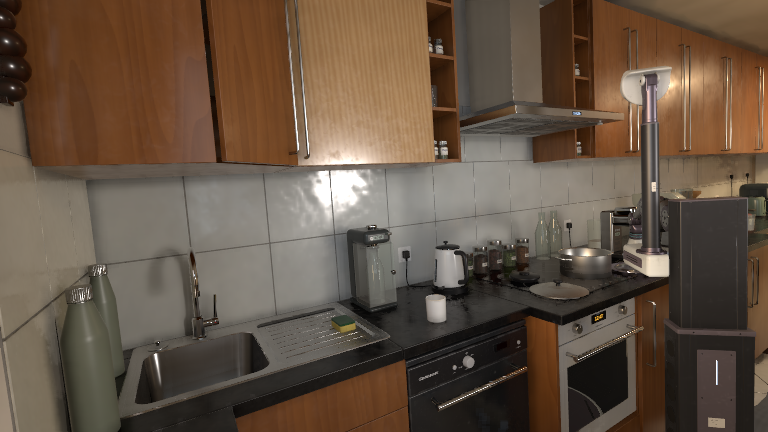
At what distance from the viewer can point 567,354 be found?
1.45 meters

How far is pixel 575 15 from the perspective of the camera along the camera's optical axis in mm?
2200

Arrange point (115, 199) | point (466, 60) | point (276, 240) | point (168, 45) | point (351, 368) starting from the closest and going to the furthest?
point (168, 45), point (351, 368), point (115, 199), point (276, 240), point (466, 60)

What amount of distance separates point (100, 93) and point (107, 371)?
2.076 feet

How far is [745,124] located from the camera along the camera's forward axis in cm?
336.5

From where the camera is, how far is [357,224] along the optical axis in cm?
176.2

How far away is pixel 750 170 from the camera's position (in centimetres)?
432.0

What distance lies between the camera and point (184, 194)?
1.39m

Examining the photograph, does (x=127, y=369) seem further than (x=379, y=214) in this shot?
No

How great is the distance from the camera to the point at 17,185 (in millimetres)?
698

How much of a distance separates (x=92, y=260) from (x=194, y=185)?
16.08 inches

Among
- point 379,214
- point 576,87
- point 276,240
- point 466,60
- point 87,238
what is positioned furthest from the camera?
point 576,87

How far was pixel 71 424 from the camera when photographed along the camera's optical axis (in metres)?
0.80

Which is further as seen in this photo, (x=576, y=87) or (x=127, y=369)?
(x=576, y=87)

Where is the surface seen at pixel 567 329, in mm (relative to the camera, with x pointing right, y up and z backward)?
(738, -456, -1457)

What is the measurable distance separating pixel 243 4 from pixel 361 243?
3.095ft

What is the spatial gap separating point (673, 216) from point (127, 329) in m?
1.96

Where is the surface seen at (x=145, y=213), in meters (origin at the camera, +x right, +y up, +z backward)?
(-0.876, 0.009, -1.331)

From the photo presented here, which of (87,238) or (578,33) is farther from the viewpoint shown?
(578,33)

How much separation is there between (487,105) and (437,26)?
0.50 m

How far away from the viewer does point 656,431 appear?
71.27 inches

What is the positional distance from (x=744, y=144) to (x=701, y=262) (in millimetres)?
3288

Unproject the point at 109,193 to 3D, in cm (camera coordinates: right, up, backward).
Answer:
(-96.7, 7.9, -127.6)
